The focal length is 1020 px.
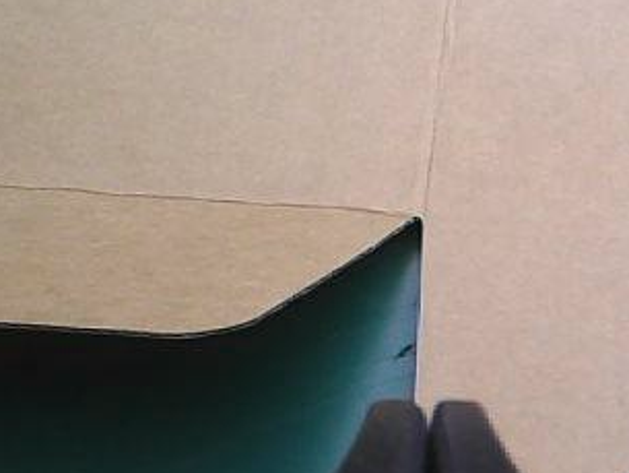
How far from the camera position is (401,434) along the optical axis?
4.21 inches

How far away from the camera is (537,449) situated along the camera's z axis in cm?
25.1

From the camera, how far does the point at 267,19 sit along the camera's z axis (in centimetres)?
35.8

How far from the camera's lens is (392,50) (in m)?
0.344

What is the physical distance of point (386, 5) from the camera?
0.356 metres

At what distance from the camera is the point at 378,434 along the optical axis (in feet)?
0.352
